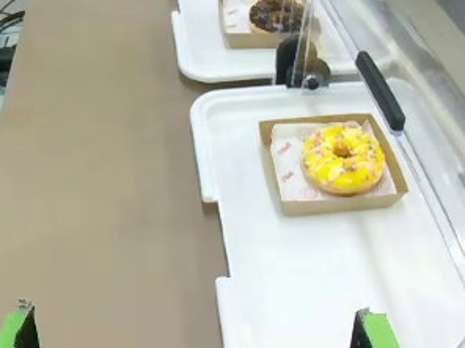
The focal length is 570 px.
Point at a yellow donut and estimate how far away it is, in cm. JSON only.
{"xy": [343, 157], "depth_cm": 61.6}
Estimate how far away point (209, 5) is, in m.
0.909
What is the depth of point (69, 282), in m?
0.557
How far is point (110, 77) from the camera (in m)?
0.798
